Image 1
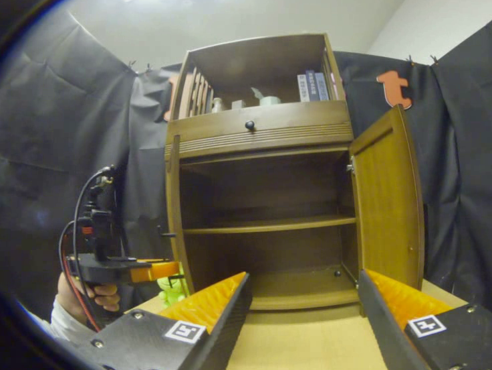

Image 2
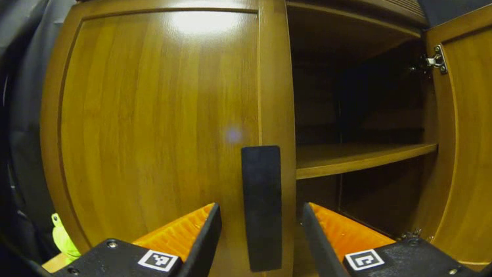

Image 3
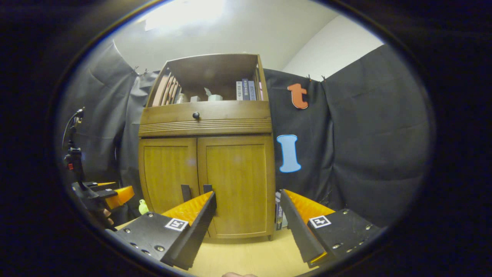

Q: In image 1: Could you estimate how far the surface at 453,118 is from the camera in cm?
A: 69.6 centimetres.
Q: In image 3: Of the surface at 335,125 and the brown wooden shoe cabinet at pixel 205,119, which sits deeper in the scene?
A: The surface at 335,125.
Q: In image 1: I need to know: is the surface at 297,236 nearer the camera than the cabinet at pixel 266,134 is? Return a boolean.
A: False
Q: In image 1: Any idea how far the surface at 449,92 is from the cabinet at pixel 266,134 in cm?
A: 116.9 centimetres.
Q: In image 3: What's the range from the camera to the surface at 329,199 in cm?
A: 93.7 centimetres.
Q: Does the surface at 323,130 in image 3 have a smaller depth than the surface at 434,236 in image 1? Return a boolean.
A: False
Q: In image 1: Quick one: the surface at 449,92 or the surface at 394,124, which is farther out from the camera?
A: The surface at 449,92.
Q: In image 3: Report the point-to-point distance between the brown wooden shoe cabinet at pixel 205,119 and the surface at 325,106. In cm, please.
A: 116.1 centimetres.
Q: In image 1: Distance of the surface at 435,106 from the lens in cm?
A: 76.5 centimetres.
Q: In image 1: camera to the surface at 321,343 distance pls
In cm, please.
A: 40.5 centimetres.
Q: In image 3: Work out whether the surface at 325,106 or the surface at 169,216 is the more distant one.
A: The surface at 325,106.
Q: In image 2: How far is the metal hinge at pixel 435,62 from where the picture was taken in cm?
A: 21.2 centimetres.
